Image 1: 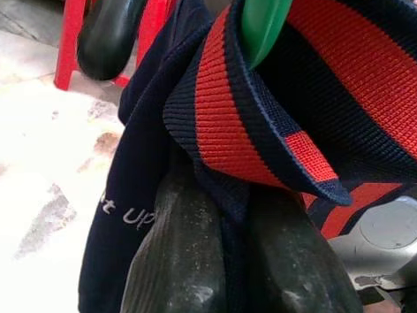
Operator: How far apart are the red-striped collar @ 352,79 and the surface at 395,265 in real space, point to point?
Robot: Around 268 mm.
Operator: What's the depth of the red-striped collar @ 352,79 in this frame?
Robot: Around 65 mm.
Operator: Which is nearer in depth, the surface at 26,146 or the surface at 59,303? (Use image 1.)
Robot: The surface at 59,303.
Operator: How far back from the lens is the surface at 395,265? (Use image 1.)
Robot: Around 282 mm.
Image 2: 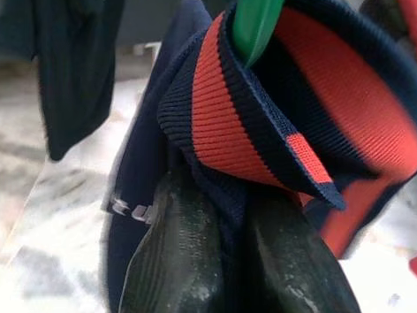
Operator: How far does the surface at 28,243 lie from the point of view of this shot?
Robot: Around 918 mm.
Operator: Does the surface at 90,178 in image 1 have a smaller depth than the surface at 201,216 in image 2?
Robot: No.
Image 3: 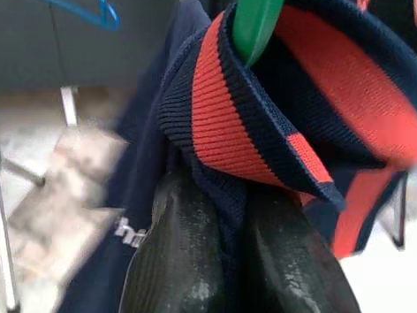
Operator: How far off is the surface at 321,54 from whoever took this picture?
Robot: Around 70 mm.
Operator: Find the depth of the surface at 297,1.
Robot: Around 64 mm.
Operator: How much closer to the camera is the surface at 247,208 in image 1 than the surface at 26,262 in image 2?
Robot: 816 mm.
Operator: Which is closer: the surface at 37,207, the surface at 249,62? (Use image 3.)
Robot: The surface at 249,62.
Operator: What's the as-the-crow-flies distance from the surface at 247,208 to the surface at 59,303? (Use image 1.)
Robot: Around 858 mm.
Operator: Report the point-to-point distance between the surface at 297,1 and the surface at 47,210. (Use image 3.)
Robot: Around 1107 mm.
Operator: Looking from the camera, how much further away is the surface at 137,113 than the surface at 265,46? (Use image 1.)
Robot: Around 33 mm.
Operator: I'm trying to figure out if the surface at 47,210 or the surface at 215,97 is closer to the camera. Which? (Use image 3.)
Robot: The surface at 215,97.
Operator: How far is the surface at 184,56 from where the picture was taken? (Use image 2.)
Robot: Around 74 mm.
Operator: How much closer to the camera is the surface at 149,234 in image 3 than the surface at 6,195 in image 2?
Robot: 959 mm.
